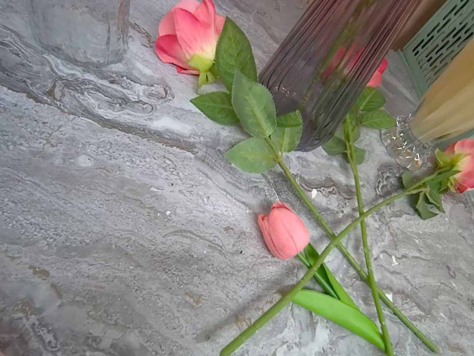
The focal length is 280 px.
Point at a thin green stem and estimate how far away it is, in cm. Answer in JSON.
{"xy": [290, 177], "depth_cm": 28.0}
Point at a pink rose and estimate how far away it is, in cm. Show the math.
Pixel: (189, 30)
Endpoints: (158, 34), (216, 43)
Apparent span = sqrt((216 - 158)^2 + (43 - 34)^2) = 59 px
Actual span ≈ 5.5 cm
Distance from the camera = focal length * actual span / apparent span = 280 * 5.5 / 59 = 26.1 cm
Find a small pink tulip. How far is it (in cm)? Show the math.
Pixel: (285, 231)
Endpoints: (269, 215), (299, 252)
Apparent span = sqrt((299 - 269)^2 + (252 - 215)^2) = 48 px
Actual span ≈ 3.7 cm
Distance from the camera = focal length * actual span / apparent span = 280 * 3.7 / 48 = 21.6 cm
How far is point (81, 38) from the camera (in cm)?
22.3
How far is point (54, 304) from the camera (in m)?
0.169
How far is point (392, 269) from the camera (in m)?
0.307
